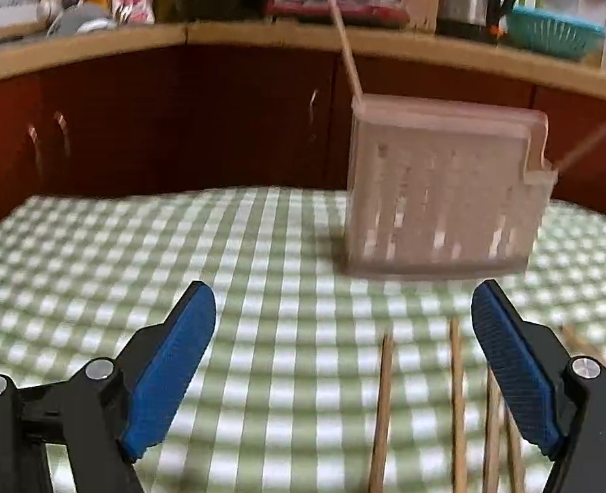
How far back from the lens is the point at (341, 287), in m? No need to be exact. approx. 0.34 meters
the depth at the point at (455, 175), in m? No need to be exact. approx. 0.29 meters
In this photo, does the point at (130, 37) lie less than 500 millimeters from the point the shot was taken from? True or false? false
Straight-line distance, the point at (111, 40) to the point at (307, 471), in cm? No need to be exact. approx. 71 centimeters
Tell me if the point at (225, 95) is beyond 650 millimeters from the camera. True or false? true
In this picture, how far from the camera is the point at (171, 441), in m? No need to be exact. approx. 0.21 meters
